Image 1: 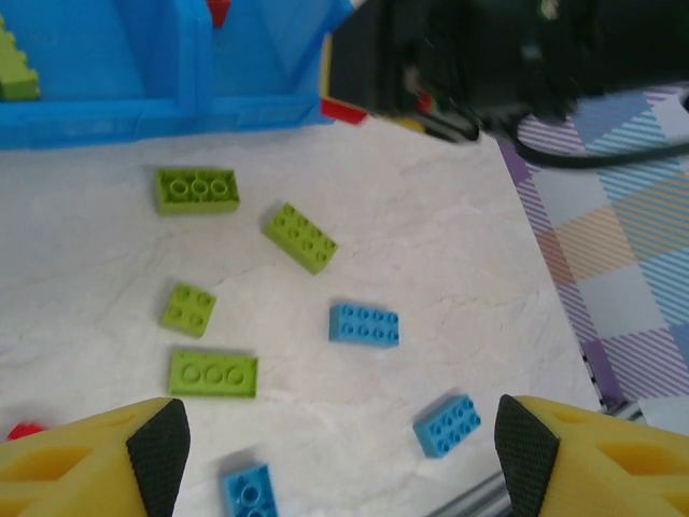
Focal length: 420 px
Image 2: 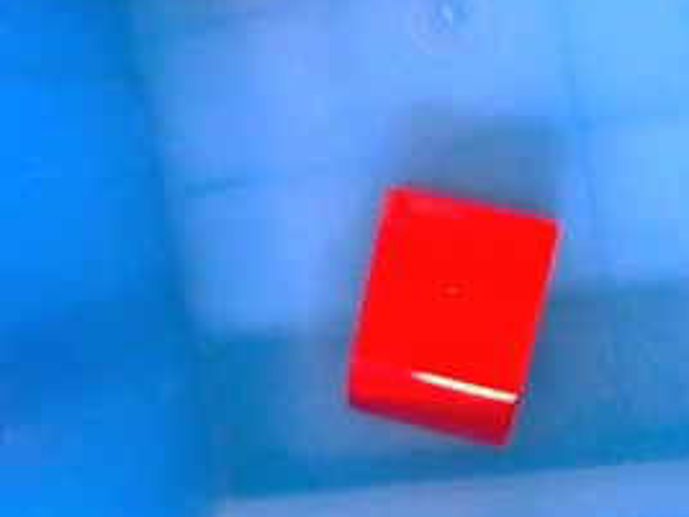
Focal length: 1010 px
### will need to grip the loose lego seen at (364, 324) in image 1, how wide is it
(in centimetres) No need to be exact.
about 3 cm

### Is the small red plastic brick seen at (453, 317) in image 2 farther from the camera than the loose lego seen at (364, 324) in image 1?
no

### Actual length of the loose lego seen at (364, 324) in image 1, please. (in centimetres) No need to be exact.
about 7 cm

